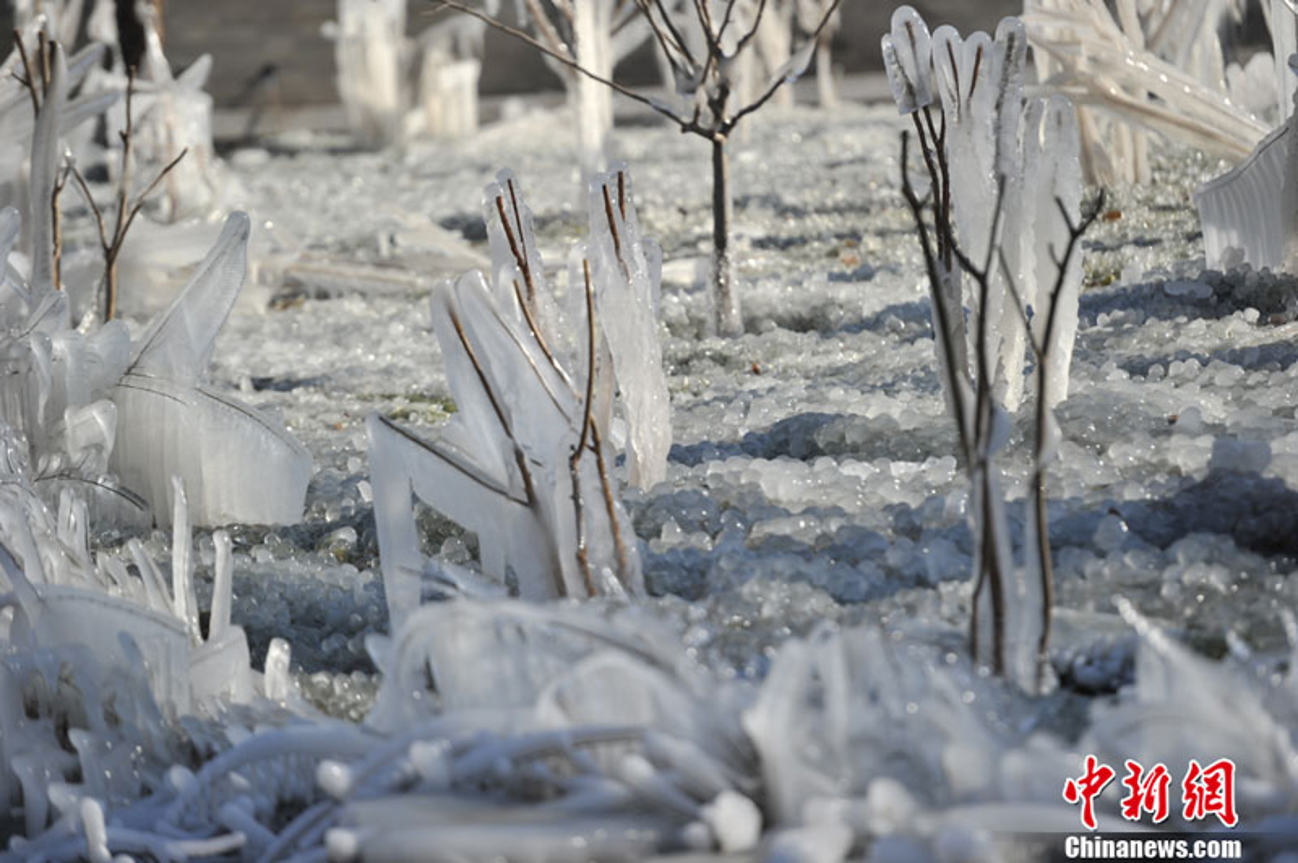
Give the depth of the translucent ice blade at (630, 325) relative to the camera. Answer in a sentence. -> I'd estimate 2.48 m.
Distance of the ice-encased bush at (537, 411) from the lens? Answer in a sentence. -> The ice-encased bush at (537, 411) sits about 2.25 m away.
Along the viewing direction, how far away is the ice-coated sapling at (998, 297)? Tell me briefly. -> Maybe 2.63 m.
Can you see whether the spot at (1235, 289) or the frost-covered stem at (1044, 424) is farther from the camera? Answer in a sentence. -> The spot at (1235, 289) lies farther out.
